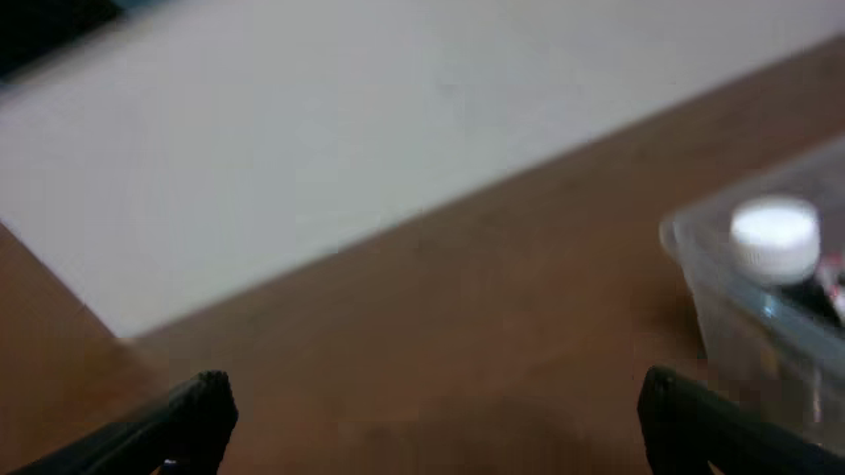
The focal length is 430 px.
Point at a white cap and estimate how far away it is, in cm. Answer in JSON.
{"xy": [775, 242], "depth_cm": 17.4}
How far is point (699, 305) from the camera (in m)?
0.238
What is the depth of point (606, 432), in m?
0.254
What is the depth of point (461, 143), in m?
0.605
